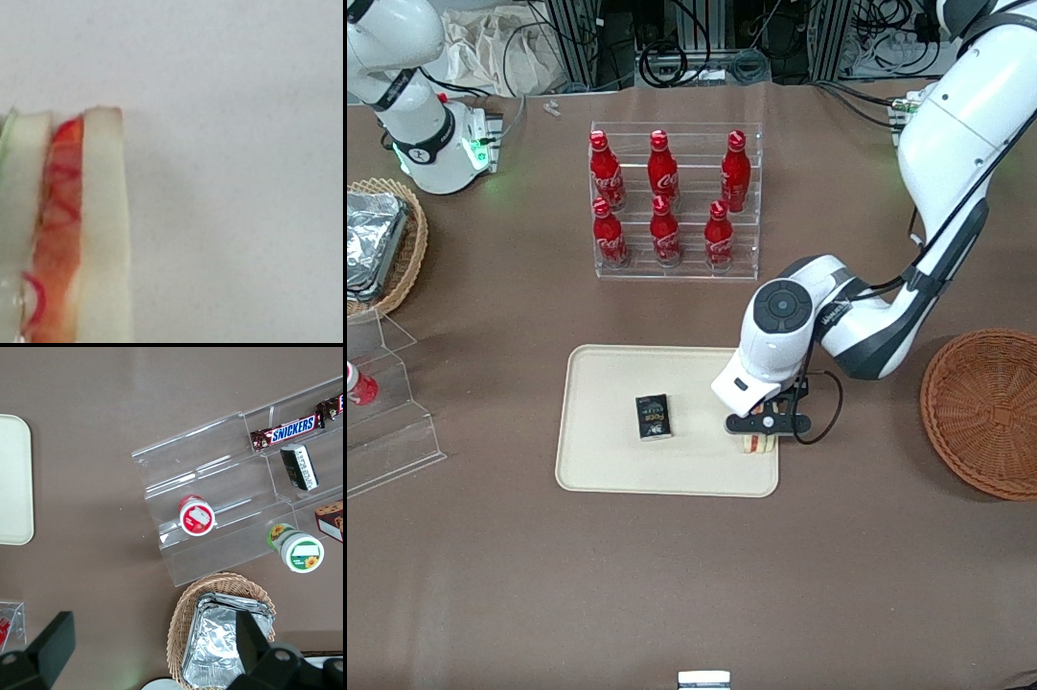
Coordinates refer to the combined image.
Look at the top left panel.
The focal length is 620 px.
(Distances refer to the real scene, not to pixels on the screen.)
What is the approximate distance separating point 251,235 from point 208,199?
18 millimetres

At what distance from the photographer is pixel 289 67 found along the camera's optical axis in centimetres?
19.6

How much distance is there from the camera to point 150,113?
19.0 cm

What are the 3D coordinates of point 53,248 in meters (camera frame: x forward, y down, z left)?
(0.131, 0.017, 0.026)

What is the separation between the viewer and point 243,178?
19.6 centimetres

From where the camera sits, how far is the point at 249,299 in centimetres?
19.8

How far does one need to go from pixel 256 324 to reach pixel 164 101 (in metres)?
0.076

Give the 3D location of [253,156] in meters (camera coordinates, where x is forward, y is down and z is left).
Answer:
(0.196, -0.005, -0.025)

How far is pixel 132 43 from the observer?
7.41 inches

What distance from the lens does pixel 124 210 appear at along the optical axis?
0.474 feet

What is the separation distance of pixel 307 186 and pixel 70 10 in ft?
0.301

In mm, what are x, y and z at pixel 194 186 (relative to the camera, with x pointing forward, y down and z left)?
(193, 5, -7)

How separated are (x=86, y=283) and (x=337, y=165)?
0.340 ft

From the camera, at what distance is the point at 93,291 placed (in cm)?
12.7

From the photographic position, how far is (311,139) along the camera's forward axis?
199mm

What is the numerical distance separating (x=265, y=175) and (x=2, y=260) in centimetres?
9.6

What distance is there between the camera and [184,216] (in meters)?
0.194

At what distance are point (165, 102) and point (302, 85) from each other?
0.142 ft
